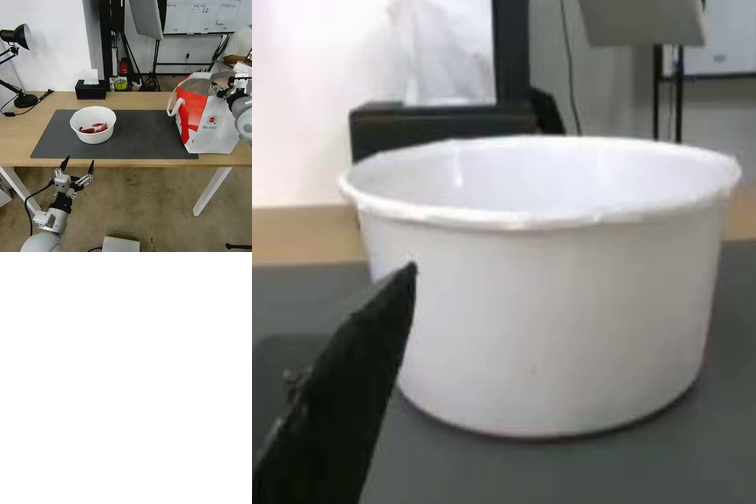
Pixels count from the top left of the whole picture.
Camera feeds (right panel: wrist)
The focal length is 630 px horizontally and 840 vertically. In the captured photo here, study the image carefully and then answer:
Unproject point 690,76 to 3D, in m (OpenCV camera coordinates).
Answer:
(0.877, -0.617, 2.888)

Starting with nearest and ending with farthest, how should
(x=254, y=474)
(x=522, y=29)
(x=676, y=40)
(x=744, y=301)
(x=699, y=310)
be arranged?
(x=254, y=474)
(x=699, y=310)
(x=744, y=301)
(x=522, y=29)
(x=676, y=40)

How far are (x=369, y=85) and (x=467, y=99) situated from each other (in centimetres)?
14.4

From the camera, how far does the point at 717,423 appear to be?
1.061ft

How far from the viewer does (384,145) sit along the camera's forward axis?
28.51 inches

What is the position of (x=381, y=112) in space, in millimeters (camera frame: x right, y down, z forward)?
(-129, -112, 722)

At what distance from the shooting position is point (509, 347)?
310 mm

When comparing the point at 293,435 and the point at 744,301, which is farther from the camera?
the point at 744,301

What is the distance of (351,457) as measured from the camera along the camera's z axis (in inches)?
4.25

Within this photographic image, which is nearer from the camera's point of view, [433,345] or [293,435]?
[293,435]

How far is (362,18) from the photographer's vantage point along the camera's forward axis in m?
0.822

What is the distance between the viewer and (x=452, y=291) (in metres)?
0.308

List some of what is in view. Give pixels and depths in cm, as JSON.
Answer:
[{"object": "bowl", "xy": [541, 278], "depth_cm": 29.5}]

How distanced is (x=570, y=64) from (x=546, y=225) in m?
2.843

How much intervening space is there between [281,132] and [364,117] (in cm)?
17.5

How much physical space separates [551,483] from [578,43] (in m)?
2.903

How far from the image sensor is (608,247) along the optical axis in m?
0.292

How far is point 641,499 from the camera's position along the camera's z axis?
0.901 ft
